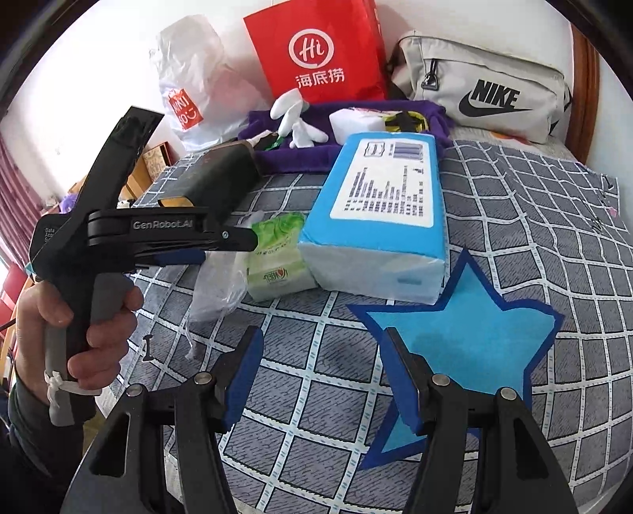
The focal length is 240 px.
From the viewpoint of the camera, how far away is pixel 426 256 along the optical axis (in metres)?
0.12

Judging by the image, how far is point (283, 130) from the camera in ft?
0.96

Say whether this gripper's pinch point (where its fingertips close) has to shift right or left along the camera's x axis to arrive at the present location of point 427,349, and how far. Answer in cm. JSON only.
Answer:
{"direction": "right", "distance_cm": 6.6}

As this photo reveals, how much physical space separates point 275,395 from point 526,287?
0.651 ft

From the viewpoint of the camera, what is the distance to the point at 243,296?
0.627 ft

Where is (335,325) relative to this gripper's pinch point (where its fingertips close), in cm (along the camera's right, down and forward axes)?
(0.8, 0.2, 3.5)

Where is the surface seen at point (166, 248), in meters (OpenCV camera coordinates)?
(-0.092, -0.013, 0.123)

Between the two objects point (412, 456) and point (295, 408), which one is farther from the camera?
point (295, 408)

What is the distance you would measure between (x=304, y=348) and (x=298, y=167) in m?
0.22

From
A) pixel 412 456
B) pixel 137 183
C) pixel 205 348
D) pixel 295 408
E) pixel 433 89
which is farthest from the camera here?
pixel 137 183

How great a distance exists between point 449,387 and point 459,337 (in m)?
0.08

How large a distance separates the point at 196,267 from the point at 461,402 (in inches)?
9.97

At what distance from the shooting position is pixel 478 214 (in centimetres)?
19.6

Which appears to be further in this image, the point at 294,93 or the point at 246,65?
the point at 246,65

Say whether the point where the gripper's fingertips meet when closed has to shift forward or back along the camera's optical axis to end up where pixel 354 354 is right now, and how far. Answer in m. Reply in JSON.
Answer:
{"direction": "forward", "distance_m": 0.020}

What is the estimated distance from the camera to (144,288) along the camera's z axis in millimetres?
237

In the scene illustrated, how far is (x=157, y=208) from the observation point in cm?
11.1

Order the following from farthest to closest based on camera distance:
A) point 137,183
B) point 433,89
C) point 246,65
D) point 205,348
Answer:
point 137,183 → point 246,65 → point 433,89 → point 205,348

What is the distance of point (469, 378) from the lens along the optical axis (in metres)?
0.12

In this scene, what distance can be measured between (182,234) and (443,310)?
0.17m

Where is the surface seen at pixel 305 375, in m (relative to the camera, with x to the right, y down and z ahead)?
(-0.010, 0.069, 0.149)

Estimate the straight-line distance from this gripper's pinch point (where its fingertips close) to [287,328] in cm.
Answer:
4.9

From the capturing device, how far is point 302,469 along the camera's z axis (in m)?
0.11

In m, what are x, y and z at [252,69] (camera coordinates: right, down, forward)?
(-0.171, -0.495, 0.437)

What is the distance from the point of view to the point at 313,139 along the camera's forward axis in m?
0.32

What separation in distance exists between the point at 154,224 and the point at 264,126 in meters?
0.40

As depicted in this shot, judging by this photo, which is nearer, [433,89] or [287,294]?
[287,294]
